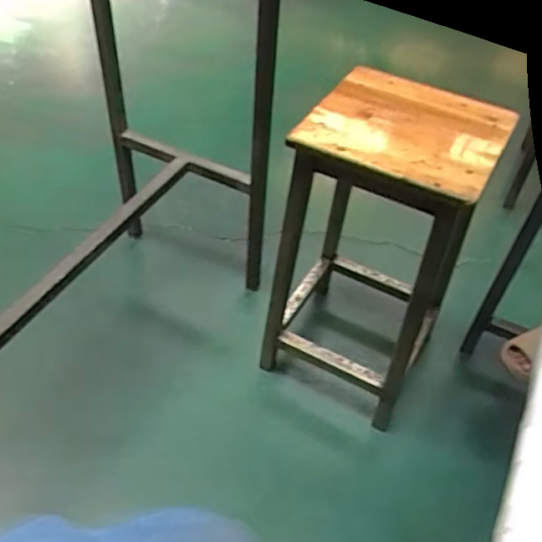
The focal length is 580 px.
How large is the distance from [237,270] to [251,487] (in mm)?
624

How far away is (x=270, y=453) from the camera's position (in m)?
1.210

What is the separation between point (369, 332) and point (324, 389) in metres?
0.228

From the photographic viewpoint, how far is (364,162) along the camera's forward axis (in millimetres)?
919

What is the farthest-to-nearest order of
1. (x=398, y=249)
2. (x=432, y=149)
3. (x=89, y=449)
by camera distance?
(x=398, y=249)
(x=89, y=449)
(x=432, y=149)

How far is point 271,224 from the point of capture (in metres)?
1.618

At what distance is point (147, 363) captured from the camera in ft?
4.477

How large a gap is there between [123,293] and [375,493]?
0.774 metres

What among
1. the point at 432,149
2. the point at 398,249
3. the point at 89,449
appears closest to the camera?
the point at 432,149

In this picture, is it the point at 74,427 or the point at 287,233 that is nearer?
the point at 287,233

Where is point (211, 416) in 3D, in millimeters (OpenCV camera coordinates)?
(-131, 319, 1264)

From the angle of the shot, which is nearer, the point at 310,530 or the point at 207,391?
the point at 310,530

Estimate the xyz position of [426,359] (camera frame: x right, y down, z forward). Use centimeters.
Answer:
(39.2, 22.2, 144.7)

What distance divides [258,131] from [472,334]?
0.742 metres

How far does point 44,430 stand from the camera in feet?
4.089

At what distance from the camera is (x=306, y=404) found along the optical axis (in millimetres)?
1317

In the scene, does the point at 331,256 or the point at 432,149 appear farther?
the point at 331,256

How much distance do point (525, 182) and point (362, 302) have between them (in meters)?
0.875

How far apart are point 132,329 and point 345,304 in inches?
22.44

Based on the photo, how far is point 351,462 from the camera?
1192mm

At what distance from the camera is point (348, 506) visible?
3.670 feet

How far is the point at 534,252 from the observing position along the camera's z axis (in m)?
1.381

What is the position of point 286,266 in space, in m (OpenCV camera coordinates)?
(0.032, -0.010, 1.198)
